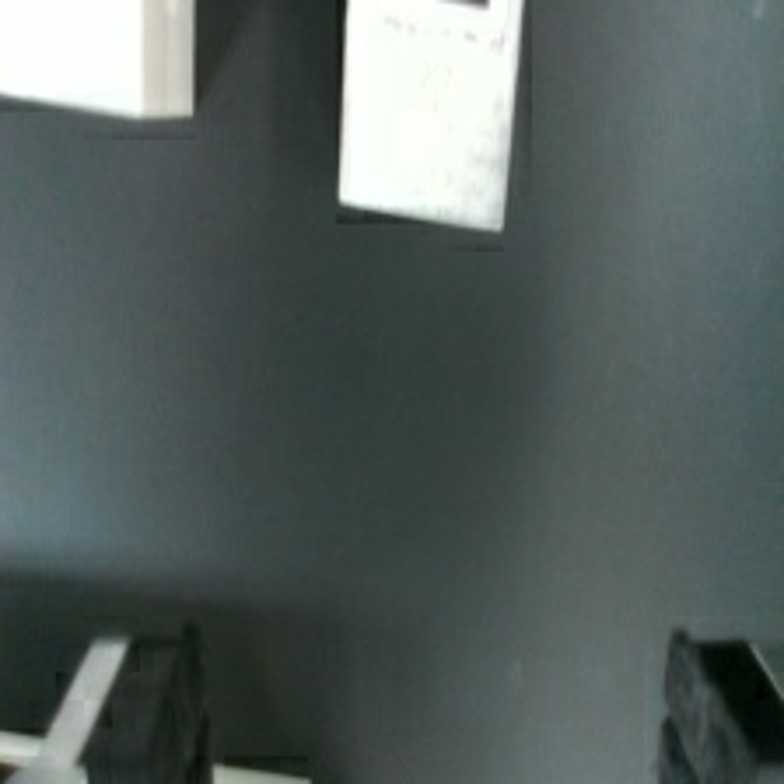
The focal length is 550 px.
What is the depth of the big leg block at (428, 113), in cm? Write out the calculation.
Physical span ≈ 3.0 cm
Opposite edges: (340, 109), (511, 117)
Span in the image = √((511 − 340)² + (117 − 109)²) = 171 px
Depth = focal length × physical span / span in the image = 550 × 3.0 / 171 = 9.6 cm
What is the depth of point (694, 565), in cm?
14.9
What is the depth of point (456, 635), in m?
0.149
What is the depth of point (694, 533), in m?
0.148
